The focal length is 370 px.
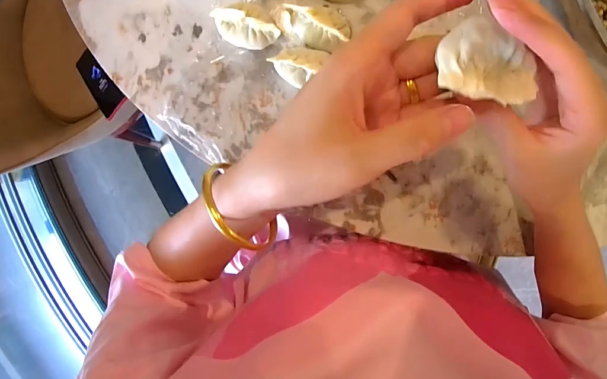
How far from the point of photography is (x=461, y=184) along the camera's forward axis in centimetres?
29.3

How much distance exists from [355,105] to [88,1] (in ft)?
1.13

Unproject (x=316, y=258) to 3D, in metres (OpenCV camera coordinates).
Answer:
(0.009, 0.055, 0.291)

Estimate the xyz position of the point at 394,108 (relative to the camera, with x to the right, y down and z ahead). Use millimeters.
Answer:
(48, -43, 185)

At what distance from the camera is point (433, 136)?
0.486 feet

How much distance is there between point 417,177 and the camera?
297 mm

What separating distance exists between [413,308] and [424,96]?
5.49 inches

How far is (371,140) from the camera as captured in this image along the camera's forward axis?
15.3cm

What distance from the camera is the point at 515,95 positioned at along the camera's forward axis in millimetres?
144

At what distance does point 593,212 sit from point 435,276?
0.576 feet

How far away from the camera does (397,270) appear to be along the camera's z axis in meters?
0.28

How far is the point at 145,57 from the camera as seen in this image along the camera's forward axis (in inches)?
12.33

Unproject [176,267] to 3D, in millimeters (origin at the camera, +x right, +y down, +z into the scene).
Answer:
(-106, 67, 286)

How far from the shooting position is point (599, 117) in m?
0.13

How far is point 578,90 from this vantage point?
0.12 metres
